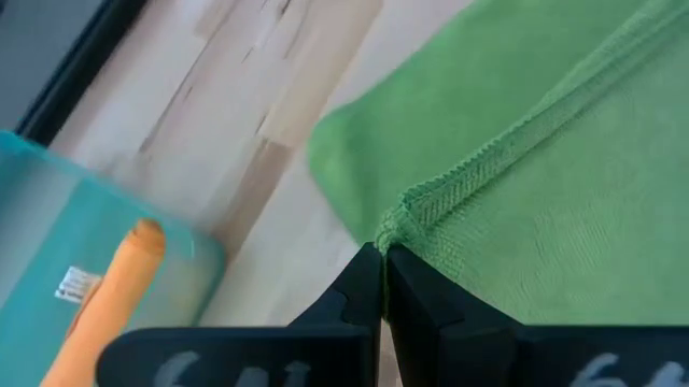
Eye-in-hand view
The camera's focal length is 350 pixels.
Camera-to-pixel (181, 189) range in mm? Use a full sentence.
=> Pixel (181, 189) lies at roughly 266 millimetres from the camera.
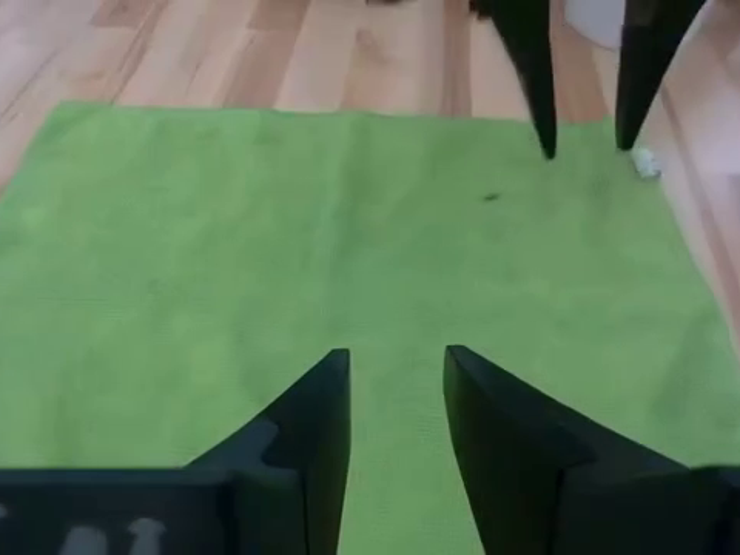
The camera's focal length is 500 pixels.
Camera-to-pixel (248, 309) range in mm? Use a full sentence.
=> Pixel (248, 309) lies at roughly 243 millimetres from the camera.
